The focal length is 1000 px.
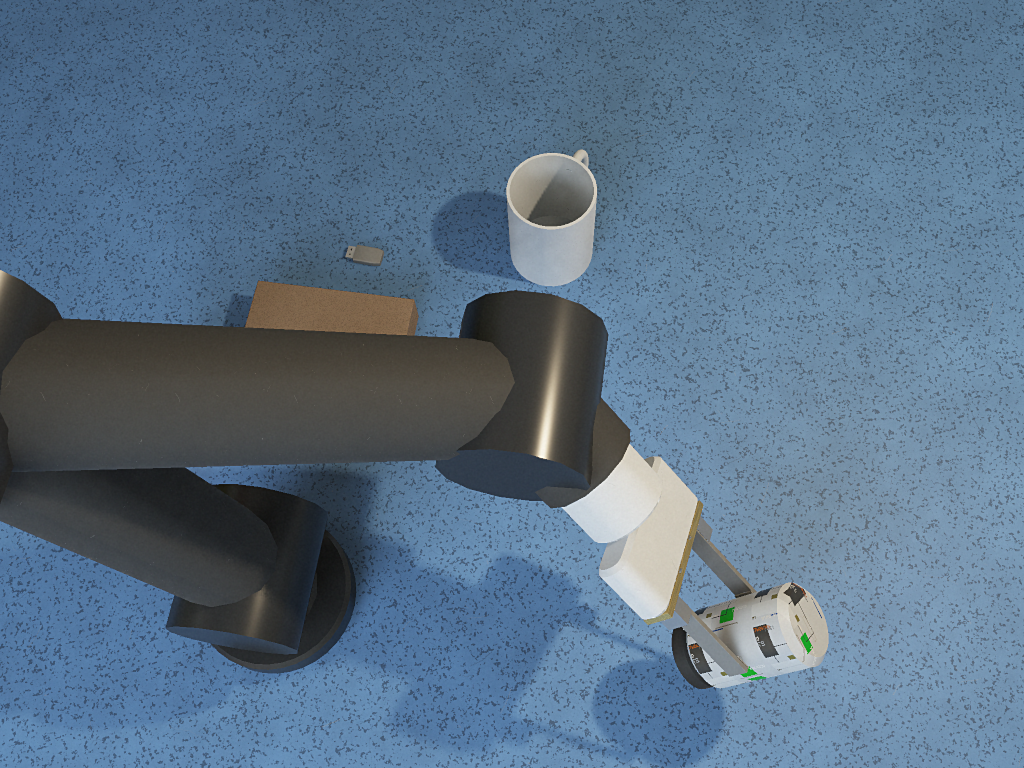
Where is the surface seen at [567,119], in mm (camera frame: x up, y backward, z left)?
(302, -1142, -63)

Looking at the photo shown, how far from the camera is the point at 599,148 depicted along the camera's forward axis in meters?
1.125

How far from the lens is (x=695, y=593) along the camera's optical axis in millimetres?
927

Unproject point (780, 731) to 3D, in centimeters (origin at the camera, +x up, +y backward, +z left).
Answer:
(-30.5, -87.7, -23.5)

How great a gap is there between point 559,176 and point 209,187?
40.1 cm

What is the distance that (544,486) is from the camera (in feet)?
2.294

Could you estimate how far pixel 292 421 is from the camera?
0.578 m

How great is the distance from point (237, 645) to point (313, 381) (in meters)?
0.360

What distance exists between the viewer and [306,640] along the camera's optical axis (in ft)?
2.910

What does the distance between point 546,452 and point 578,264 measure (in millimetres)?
427

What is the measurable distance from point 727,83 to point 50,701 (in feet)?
3.129

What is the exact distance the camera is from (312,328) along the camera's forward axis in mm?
1004

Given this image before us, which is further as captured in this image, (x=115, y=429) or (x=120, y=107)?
(x=120, y=107)

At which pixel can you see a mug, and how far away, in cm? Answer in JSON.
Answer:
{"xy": [552, 204], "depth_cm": 106.8}

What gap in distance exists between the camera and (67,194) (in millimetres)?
1125

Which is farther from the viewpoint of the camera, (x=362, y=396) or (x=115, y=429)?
(x=362, y=396)

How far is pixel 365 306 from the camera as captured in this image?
1012 mm

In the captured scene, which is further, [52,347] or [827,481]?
[827,481]
